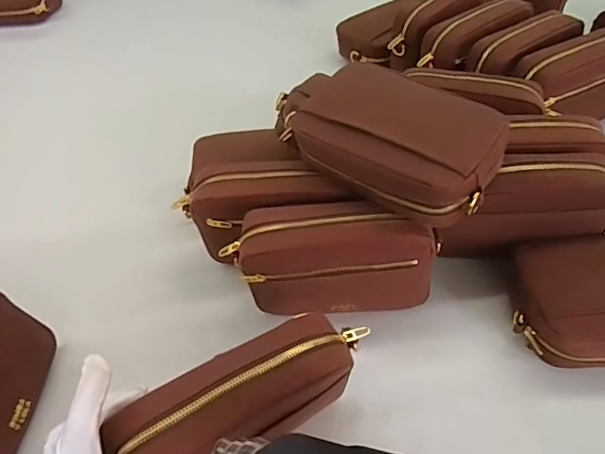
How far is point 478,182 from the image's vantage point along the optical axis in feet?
1.329

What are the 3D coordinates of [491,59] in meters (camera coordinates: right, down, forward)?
(0.248, -0.220, 0.615)

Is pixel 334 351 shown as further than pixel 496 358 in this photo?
No

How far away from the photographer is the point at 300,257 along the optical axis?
453mm

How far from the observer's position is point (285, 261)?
0.457 meters

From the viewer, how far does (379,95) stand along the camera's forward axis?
0.466m

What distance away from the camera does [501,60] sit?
608 mm

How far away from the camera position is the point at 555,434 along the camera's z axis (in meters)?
0.428

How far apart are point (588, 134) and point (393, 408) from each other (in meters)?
0.342

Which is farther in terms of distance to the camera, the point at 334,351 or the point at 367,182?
the point at 367,182

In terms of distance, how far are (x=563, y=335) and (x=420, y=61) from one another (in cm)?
42.0

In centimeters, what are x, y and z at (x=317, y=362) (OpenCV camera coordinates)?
(1.2, 10.3, 36.8)

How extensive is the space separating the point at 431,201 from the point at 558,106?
1.008ft

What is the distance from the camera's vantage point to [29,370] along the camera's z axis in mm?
479

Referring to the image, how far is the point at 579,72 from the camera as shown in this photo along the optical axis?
1.877ft

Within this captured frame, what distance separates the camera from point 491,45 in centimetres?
61.4

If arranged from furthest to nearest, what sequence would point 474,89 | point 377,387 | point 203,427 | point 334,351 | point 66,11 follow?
1. point 66,11
2. point 474,89
3. point 377,387
4. point 334,351
5. point 203,427

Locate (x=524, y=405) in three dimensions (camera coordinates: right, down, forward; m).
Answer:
(0.214, 0.172, 0.450)

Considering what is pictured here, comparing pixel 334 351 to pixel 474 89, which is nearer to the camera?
pixel 334 351

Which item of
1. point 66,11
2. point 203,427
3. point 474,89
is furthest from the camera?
point 66,11

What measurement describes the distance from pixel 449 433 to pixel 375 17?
650mm

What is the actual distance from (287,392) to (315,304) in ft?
0.454

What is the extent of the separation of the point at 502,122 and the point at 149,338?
0.454 m
